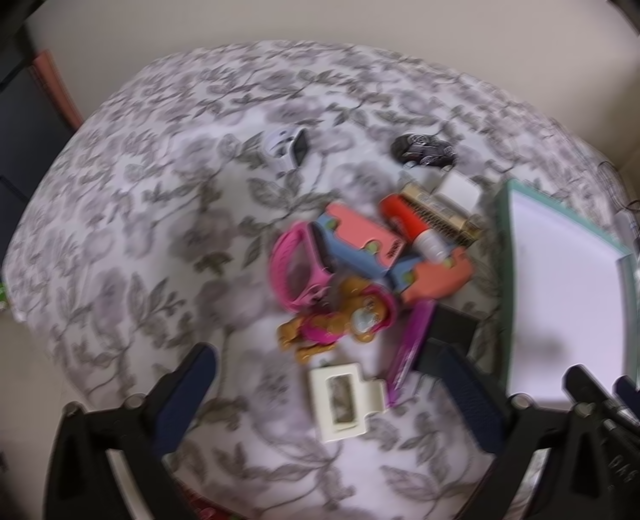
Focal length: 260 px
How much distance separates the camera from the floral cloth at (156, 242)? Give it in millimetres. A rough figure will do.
230mm.
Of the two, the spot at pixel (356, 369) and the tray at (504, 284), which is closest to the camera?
The spot at pixel (356, 369).
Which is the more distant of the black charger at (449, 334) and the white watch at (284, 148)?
The white watch.
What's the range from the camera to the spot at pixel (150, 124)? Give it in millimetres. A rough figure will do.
320mm.
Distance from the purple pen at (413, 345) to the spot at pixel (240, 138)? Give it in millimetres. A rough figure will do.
283mm.
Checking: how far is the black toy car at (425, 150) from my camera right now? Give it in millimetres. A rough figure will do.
237mm.
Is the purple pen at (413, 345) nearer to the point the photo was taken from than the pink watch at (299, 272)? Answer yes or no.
Yes.
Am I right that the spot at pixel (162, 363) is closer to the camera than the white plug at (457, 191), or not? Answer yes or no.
Yes.
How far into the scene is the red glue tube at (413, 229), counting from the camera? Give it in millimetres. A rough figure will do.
194mm.
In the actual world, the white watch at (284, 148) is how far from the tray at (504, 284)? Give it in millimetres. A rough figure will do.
237mm.
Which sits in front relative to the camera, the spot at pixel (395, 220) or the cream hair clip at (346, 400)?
The cream hair clip at (346, 400).
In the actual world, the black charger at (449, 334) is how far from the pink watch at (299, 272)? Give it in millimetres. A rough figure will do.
125mm.
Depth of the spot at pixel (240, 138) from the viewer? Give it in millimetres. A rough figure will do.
280mm.
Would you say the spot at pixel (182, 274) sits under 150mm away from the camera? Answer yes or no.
No.
